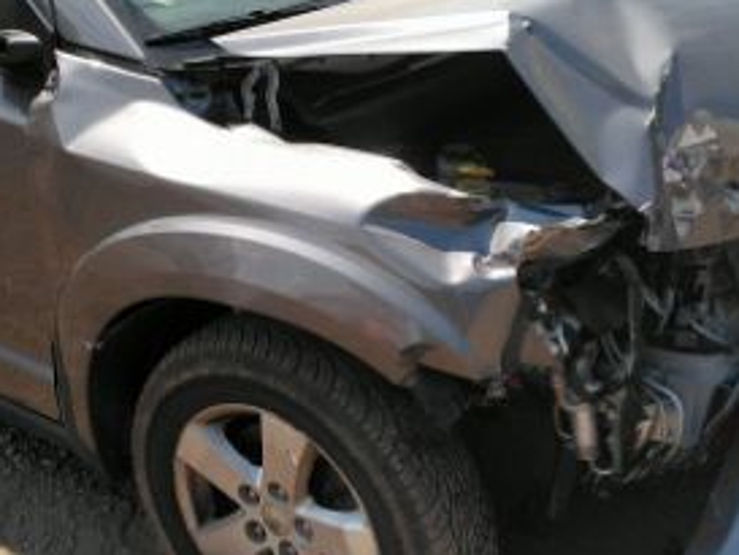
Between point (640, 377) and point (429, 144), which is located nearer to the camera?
point (640, 377)

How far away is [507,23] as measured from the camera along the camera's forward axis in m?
2.43

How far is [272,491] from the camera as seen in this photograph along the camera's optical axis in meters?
2.65

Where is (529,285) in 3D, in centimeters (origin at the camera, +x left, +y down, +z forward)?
(-26, 1, 232)

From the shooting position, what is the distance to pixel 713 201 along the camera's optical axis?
2.41 m

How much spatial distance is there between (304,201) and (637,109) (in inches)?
23.4

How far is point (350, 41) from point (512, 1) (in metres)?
0.31

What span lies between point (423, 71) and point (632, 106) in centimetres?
68

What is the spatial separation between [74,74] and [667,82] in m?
1.15

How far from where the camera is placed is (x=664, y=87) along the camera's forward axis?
2429mm

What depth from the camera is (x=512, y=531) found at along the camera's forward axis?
3.15 metres

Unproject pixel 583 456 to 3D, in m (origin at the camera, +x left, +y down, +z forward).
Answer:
(-0.36, 0.30, 2.40)

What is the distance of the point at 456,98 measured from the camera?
120 inches

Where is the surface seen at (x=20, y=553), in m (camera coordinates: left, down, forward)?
(0.83, 0.66, 3.24)

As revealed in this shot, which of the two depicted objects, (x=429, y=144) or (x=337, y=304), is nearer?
(x=337, y=304)

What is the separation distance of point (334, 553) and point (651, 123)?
990 mm

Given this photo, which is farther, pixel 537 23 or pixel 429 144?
pixel 429 144

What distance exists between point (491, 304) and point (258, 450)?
0.72 meters

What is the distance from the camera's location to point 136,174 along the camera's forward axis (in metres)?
2.59

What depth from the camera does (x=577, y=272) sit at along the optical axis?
2465 millimetres

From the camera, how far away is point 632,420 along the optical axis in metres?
2.42
